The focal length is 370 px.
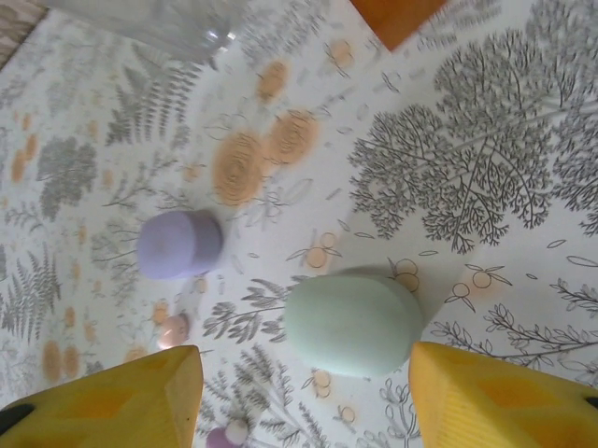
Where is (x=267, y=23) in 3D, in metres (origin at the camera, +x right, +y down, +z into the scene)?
(-0.020, -0.120, 0.218)

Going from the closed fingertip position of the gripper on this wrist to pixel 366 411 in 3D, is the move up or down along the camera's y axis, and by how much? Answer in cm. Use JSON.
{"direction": "down", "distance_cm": 5.1}

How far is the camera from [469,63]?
15.1 centimetres

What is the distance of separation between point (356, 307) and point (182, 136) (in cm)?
18.1

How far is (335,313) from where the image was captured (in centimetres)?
14.9

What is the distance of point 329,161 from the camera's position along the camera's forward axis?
0.187 metres

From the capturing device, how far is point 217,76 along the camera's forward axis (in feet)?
0.787

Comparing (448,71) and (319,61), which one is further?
(319,61)

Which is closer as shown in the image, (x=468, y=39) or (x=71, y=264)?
(x=468, y=39)

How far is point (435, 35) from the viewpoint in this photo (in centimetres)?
16.0

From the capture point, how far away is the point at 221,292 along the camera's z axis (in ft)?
0.738

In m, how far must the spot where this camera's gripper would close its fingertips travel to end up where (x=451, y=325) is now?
0.082

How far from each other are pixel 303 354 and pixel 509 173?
0.113 meters

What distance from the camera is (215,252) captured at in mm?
221

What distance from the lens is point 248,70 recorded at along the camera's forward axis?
0.224m

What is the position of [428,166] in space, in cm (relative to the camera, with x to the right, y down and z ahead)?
(5.5, -2.5, 15.8)

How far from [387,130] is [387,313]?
0.084 meters

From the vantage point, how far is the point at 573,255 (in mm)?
127

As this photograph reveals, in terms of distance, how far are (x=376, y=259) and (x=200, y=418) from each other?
6.18 inches

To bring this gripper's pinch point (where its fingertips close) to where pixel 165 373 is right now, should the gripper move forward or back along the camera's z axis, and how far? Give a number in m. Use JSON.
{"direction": "back", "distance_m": 0.018}

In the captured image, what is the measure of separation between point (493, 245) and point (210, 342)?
0.170 meters

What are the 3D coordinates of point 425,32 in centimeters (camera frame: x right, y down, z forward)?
(5.6, -8.6, 16.3)

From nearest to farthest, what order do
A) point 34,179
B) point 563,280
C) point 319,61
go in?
1. point 563,280
2. point 319,61
3. point 34,179

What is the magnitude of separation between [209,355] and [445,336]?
5.69 inches

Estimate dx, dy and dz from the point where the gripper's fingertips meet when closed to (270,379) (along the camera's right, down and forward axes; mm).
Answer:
(-18, 50, 106)

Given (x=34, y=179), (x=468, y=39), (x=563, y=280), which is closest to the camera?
(x=563, y=280)

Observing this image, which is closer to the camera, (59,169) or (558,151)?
(558,151)
